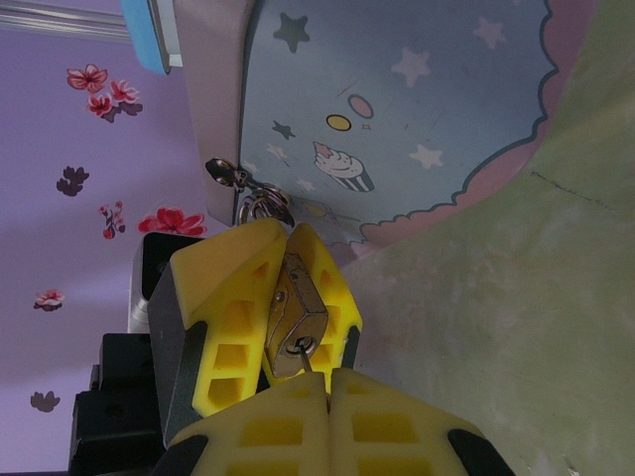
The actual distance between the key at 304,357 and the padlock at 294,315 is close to 1.6cm.
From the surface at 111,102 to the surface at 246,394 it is 77.4cm.
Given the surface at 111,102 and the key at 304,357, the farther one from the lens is the surface at 111,102.
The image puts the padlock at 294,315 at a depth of 10.8cm.
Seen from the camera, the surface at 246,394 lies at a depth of 11.7cm.
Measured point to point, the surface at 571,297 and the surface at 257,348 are 10.9cm apart.
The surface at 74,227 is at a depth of 67.7cm.
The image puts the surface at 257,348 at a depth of 11.7cm.
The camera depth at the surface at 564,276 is 13.7cm.
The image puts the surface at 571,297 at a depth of 13.4cm.
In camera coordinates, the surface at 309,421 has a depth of 6.8cm.
